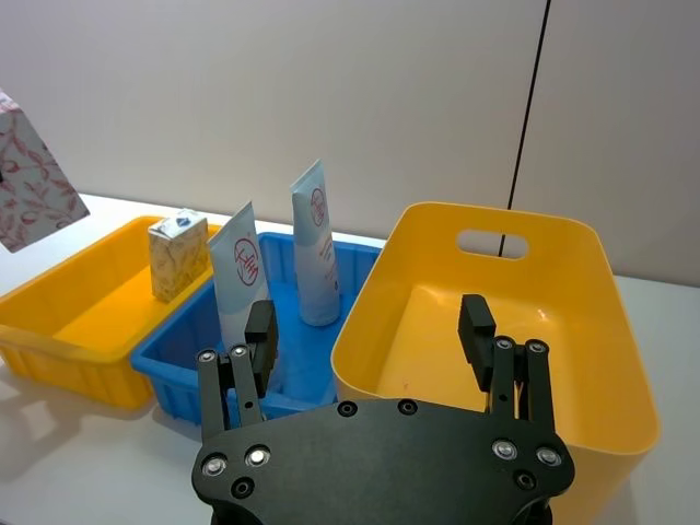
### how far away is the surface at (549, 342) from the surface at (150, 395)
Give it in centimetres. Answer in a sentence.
The segment joining the surface at (150, 395) and the surface at (549, 342) has a length of 37.8 centimetres.

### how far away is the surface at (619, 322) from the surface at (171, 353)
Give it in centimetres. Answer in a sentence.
The segment joining the surface at (171, 353) and the surface at (619, 322) has a length of 35.4 centimetres.

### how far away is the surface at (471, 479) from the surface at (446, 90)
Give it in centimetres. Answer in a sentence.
The segment joining the surface at (446, 90) and the surface at (471, 479) has a length of 46.6 centimetres.

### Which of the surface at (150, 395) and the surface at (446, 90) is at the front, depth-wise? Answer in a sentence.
Measured from the camera, the closer of the surface at (150, 395) and the surface at (446, 90) is the surface at (150, 395).

